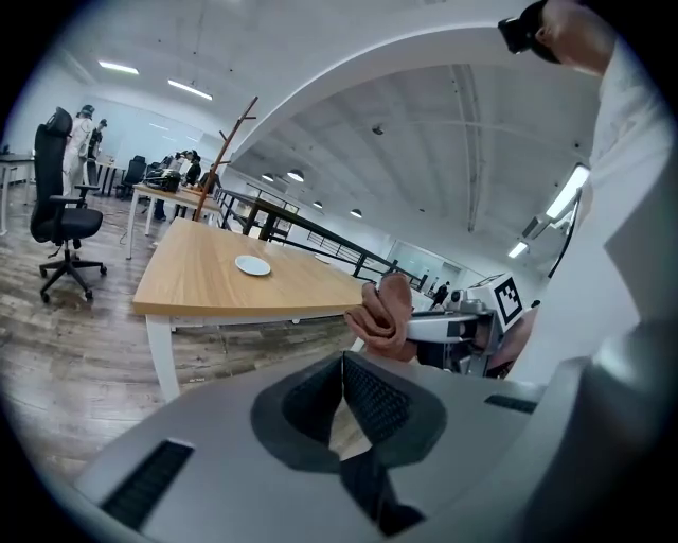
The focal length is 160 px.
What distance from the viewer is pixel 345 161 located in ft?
13.399

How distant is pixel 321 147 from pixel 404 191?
8.995 ft

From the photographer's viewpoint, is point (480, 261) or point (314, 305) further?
point (480, 261)

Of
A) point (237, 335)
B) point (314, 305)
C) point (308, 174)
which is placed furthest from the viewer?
point (308, 174)

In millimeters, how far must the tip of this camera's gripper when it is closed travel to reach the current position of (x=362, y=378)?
29

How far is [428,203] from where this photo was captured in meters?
4.377

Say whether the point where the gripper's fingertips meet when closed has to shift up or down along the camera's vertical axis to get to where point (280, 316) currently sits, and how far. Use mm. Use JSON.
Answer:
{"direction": "down", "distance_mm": 66}

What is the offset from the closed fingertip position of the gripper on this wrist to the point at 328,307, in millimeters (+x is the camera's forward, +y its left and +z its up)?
(428, 45, -68)

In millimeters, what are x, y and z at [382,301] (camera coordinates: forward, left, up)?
(154, -43, -30)

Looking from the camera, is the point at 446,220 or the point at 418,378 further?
the point at 446,220

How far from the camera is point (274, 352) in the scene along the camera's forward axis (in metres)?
1.142

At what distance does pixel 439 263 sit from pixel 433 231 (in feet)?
3.737

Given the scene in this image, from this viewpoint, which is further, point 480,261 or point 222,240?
point 480,261

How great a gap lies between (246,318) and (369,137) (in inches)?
160.98

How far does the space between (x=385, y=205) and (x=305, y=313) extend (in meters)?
6.200

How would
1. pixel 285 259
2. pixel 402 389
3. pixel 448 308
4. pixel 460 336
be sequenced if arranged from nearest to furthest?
1. pixel 402 389
2. pixel 460 336
3. pixel 448 308
4. pixel 285 259

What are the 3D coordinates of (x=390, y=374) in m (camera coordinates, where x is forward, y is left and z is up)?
(0.073, -0.027, -0.054)

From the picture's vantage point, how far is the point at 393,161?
336.5 cm

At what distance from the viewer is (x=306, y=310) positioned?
0.465m

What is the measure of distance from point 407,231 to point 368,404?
19.834ft

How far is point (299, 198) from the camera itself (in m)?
6.161

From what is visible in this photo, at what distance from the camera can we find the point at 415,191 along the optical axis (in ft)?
13.594

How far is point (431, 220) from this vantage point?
4935mm

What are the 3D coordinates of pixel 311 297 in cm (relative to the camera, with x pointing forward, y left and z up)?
(53.6, 9.5, -8.8)

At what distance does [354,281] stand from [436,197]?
4477 millimetres

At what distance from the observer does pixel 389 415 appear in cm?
5.6

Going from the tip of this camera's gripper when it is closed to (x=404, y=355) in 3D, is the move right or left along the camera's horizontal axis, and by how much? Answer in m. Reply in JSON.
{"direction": "right", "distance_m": 0.065}
